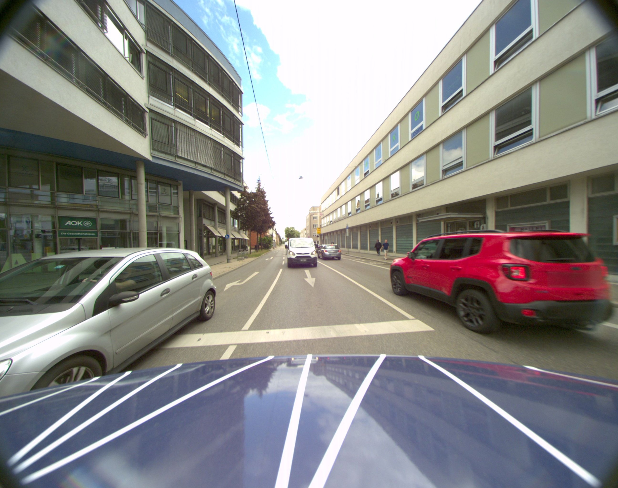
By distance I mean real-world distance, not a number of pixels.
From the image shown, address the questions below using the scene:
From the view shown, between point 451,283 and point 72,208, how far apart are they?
61.6 ft

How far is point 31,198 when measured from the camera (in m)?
11.7

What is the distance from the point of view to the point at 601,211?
7.33 meters

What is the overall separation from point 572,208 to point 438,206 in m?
6.14

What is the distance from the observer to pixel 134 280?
3.35m

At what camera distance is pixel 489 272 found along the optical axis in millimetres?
3276

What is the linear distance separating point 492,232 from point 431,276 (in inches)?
384

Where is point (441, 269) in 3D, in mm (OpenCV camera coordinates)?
(2716, 471, 4498)

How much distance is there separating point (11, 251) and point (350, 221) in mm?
30764

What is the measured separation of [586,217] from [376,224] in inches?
711

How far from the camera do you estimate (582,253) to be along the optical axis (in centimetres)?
250

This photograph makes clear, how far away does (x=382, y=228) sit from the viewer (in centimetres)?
2403

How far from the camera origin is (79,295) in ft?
10.9

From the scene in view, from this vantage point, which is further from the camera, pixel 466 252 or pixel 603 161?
pixel 603 161

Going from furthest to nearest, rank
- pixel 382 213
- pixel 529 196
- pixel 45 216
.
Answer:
pixel 382 213 → pixel 45 216 → pixel 529 196

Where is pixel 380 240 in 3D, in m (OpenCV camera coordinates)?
(8.00, -0.67, 24.54)

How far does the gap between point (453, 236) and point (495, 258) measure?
42.8 ft

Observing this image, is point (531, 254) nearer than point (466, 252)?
Yes

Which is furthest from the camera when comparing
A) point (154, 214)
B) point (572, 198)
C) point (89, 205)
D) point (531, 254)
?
point (154, 214)

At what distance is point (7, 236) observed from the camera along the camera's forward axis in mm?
11546

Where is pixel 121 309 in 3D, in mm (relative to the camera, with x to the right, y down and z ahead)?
(-2150, 721, 2479)

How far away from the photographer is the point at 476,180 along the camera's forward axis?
36.3ft

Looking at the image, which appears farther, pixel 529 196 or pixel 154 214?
pixel 154 214
